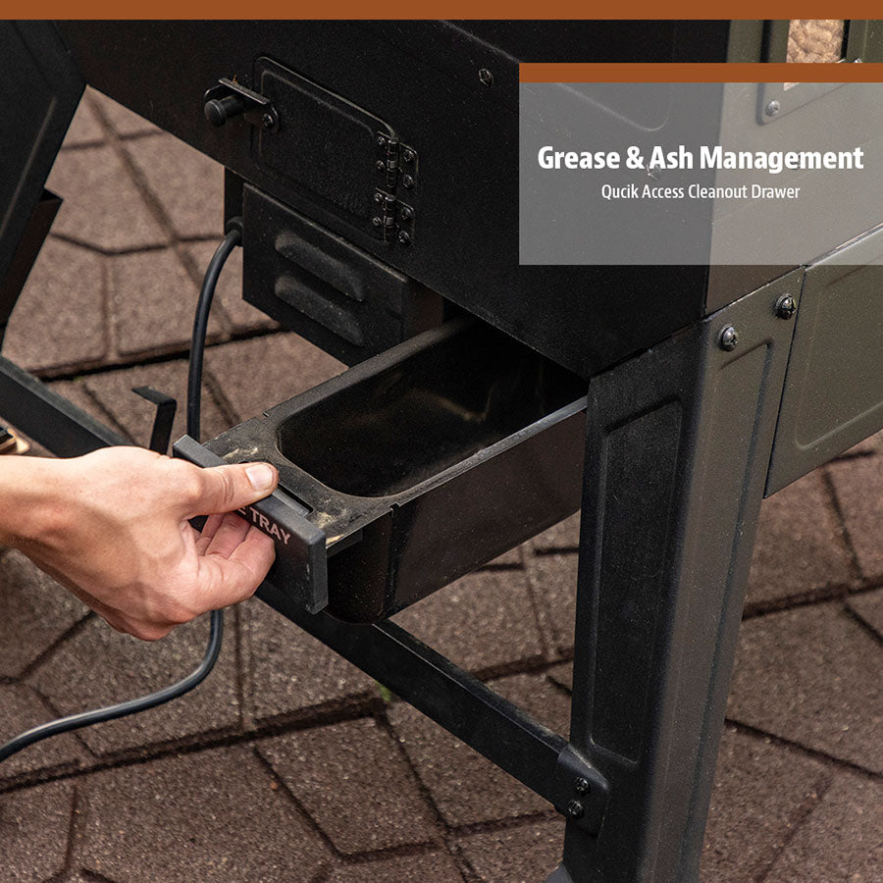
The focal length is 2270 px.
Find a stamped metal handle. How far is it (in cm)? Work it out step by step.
Position in the image: (285, 536)
Edges: (187, 436), (327, 604)
Size in pixels = √((327 - 187)² + (604 - 436)²) = 219 px
Actual size ≈ 14.0 cm
Depth = focal length · actual size / size in pixels = 2270 · 14.0 / 219 = 145.1 cm
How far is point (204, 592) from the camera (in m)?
1.50
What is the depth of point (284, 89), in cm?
161.3
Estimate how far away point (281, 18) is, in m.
1.58
